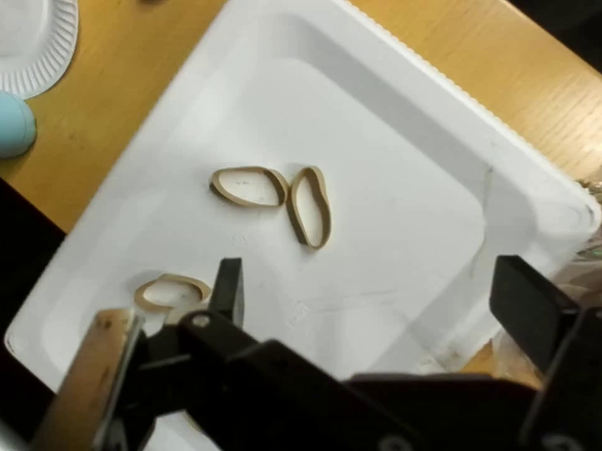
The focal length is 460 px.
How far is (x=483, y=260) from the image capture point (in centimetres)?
29.6

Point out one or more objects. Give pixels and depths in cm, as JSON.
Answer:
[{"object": "white box", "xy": [388, 157], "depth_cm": 29.6}]

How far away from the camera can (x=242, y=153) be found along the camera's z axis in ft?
1.009

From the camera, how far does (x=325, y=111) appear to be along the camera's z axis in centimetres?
29.7

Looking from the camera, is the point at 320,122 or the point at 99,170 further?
the point at 99,170

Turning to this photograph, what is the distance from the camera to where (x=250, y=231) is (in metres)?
0.315

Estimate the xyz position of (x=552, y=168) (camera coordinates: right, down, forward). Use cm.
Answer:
(15.0, -3.4, 28.1)

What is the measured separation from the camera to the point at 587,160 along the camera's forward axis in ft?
1.402

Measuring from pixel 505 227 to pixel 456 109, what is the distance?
3.11 inches

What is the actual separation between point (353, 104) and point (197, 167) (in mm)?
113

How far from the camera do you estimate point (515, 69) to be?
42.7 cm

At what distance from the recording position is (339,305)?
0.314 metres

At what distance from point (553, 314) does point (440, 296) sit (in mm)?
182

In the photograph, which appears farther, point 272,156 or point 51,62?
point 51,62

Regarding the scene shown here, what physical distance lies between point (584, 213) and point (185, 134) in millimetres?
254

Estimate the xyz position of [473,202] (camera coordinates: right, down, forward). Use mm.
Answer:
(108, -14, 292)

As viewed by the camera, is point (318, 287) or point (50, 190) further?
point (50, 190)

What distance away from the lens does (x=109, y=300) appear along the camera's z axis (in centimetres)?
33.5
